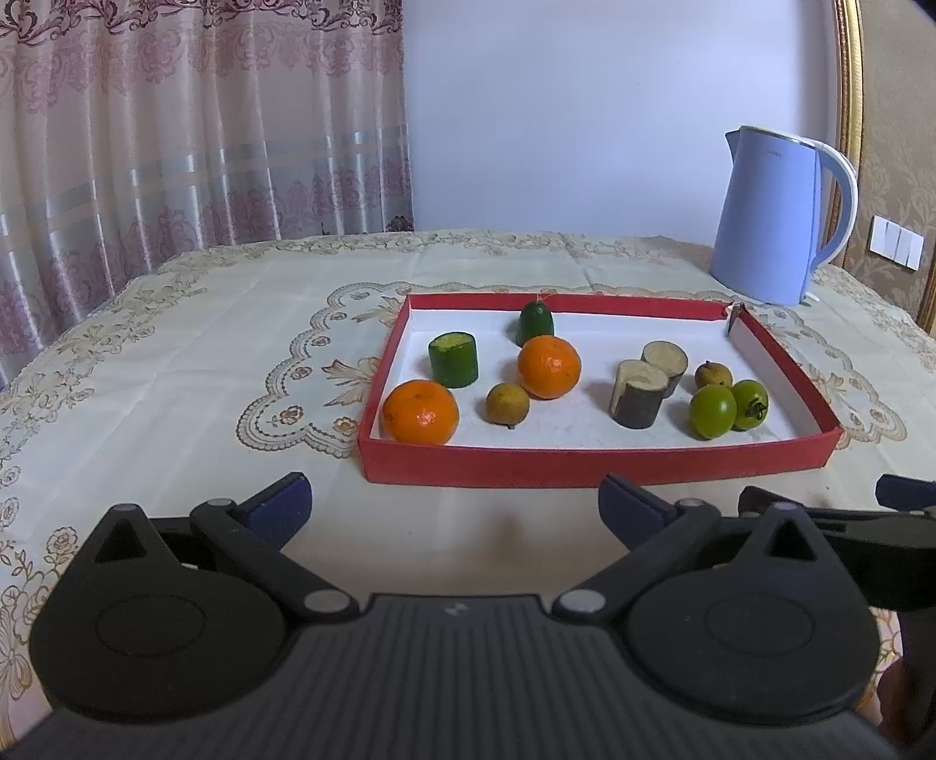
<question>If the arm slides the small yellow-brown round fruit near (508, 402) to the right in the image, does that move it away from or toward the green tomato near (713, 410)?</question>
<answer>toward</answer>
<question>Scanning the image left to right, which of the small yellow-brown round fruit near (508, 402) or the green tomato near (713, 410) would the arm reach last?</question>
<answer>the green tomato</answer>
